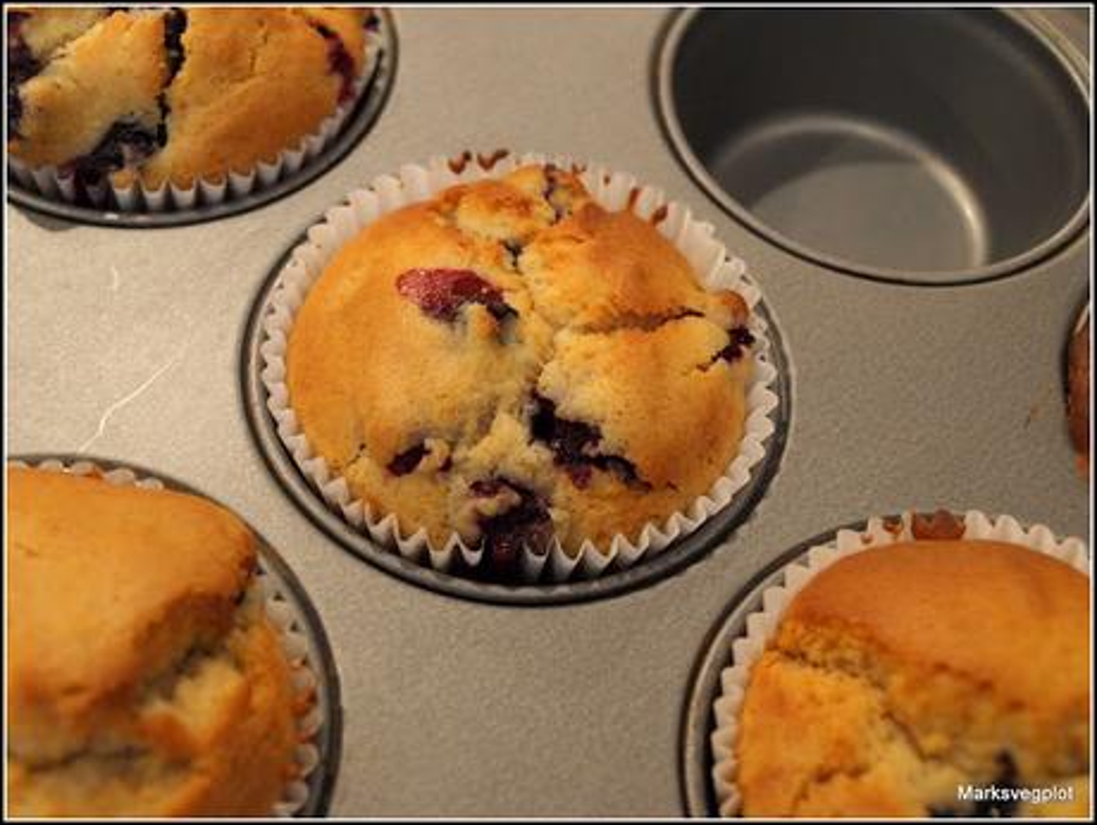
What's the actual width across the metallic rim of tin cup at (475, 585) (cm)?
About 6.3 centimeters across.
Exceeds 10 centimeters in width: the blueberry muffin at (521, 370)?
no
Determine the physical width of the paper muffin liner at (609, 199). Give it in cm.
roughly 7.2 centimeters
